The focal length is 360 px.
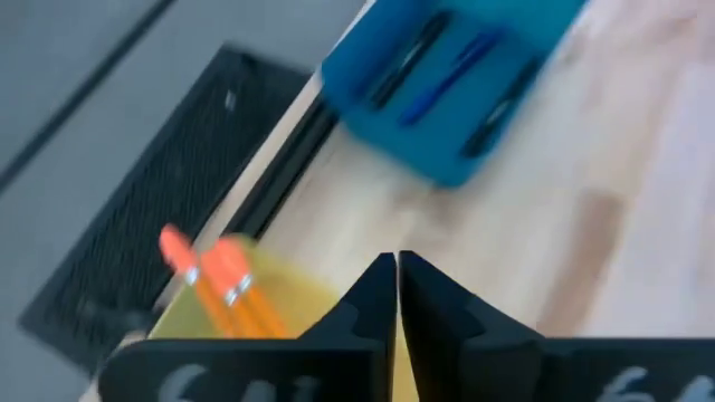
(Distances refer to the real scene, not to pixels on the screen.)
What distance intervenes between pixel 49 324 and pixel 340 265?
1.764 ft

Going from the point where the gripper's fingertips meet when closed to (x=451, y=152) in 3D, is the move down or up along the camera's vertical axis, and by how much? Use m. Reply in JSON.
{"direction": "up", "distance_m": 0.060}

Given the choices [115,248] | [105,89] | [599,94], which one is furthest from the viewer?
[105,89]

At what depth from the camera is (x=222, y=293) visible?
19.1 cm

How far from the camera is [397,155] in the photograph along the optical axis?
0.868ft

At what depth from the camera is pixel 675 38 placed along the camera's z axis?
302 mm

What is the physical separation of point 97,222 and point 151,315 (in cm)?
46.0

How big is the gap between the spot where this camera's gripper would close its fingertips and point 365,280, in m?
0.028

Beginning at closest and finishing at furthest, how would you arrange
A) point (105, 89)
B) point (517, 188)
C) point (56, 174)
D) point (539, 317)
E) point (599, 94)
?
point (539, 317) → point (517, 188) → point (599, 94) → point (56, 174) → point (105, 89)

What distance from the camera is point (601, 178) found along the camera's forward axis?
0.265m

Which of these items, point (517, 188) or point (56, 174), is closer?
point (517, 188)

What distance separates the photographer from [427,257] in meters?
0.255

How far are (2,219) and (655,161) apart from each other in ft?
5.609

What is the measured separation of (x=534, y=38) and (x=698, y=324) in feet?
0.777

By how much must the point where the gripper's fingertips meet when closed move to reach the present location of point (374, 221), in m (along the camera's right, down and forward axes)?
(0.000, -0.006, 0.157)

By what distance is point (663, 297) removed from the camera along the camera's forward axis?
9.20 inches

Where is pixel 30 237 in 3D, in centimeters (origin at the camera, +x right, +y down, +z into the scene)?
(-108.5, 10.7, 117.5)

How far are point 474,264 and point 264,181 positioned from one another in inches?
6.40

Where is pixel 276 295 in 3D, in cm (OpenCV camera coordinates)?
(-6.0, 6.4, 25.5)

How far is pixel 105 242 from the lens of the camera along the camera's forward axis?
567 millimetres

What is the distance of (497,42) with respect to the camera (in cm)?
31.6

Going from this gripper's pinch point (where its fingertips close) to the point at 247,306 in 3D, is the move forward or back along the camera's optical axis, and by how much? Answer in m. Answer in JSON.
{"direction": "forward", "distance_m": 0.082}

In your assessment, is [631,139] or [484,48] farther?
[484,48]

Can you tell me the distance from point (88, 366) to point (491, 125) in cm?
60.7

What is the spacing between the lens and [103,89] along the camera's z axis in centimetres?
135.5

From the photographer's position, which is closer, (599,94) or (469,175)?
(469,175)

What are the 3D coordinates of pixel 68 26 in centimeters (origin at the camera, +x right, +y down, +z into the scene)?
(-121.4, -74.0, 148.6)
